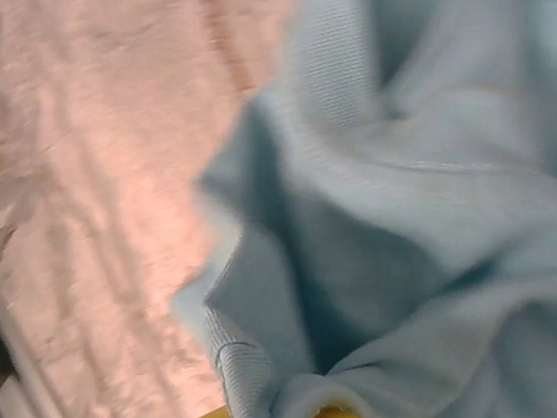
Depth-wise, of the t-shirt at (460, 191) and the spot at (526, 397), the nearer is the t-shirt at (460, 191).
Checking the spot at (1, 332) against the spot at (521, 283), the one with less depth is the spot at (521, 283).
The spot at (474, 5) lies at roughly 17 cm from the camera.
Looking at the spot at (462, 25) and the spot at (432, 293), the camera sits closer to the spot at (432, 293).
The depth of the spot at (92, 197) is 25 cm.
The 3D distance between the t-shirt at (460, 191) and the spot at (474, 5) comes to 8 cm.
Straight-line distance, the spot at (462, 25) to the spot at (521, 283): 9 cm.
